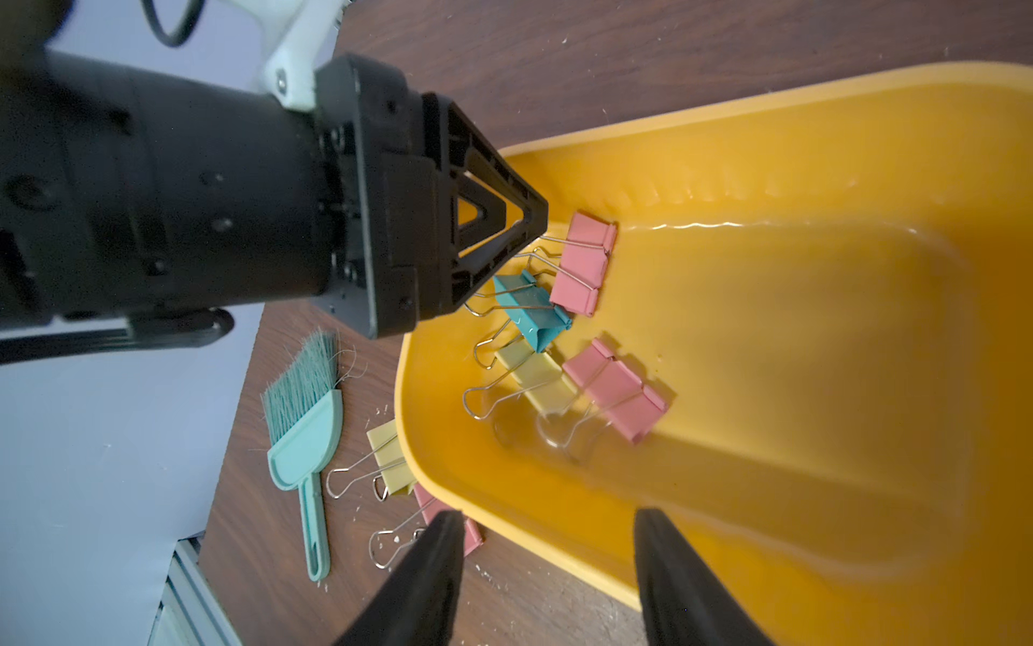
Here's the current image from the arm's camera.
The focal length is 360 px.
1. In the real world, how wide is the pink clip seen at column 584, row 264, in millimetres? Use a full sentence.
To fit around the pink clip seen at column 584, row 264, the fingers should spread 27 millimetres.
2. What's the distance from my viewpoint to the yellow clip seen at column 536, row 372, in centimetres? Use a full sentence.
The yellow clip seen at column 536, row 372 has a depth from the camera of 21.3 centimetres.
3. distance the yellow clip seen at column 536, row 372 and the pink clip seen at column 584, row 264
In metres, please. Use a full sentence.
The distance of the yellow clip seen at column 536, row 372 from the pink clip seen at column 584, row 264 is about 0.066 metres.
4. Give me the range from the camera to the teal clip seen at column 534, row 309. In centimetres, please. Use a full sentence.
The z-distance from the camera to the teal clip seen at column 534, row 309 is 22.2 centimetres.
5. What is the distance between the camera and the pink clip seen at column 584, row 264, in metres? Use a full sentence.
Relative to the camera, the pink clip seen at column 584, row 264 sits at a depth of 0.214 metres.
